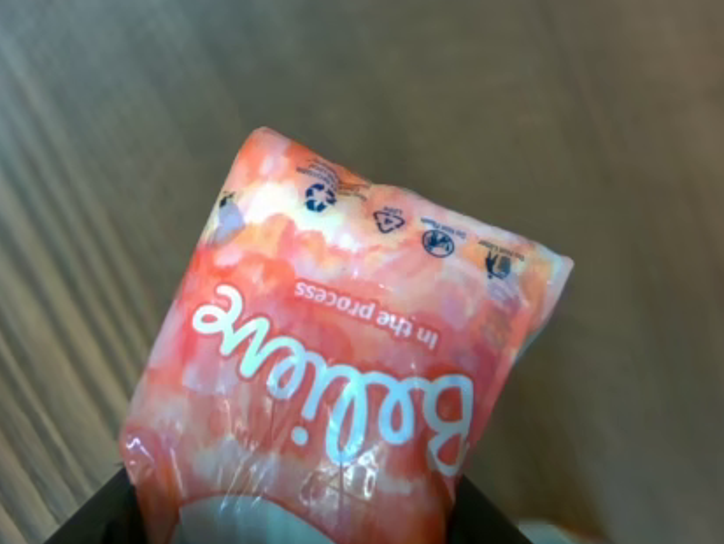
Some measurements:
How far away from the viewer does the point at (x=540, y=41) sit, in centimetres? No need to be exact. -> about 14 centimetres
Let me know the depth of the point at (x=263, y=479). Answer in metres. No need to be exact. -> about 0.07 metres
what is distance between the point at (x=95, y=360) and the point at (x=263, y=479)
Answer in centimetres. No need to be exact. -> about 8 centimetres
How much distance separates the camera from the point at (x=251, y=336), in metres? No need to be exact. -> about 0.07 metres
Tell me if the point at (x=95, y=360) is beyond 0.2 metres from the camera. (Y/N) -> N
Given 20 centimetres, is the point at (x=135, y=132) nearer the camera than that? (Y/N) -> Y
